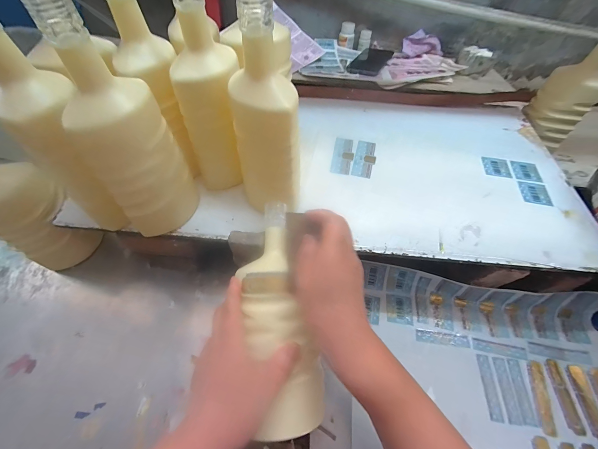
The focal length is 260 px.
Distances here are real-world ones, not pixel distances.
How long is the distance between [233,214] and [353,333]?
24.7 centimetres

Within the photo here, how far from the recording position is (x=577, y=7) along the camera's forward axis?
0.62 m

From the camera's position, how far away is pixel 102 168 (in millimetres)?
281

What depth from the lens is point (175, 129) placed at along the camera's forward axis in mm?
359

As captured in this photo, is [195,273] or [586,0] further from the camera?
[586,0]

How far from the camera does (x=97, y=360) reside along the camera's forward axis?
0.39 meters

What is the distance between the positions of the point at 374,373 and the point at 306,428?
0.324 feet

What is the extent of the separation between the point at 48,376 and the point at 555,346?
77.8 cm

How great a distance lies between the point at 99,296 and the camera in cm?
45.1

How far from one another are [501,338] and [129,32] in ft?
2.20

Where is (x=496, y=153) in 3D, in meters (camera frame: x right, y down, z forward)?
(0.361, -0.130, 0.480)

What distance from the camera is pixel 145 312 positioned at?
1.422ft

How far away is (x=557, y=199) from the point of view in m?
0.42

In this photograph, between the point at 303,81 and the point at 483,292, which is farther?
the point at 303,81

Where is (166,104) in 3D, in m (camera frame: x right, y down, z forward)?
(-0.168, -0.153, 0.335)

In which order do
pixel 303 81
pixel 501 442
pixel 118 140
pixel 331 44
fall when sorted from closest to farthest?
pixel 118 140 < pixel 501 442 < pixel 303 81 < pixel 331 44

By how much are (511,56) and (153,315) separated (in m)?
1.06

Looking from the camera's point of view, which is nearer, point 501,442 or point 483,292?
point 501,442

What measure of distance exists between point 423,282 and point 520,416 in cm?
21.0

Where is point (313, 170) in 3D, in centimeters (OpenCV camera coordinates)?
(2.5, -9.3, 45.1)

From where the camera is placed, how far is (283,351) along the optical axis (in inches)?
10.64

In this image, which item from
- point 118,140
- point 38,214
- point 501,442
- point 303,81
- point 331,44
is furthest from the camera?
point 331,44

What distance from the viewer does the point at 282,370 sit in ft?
0.87
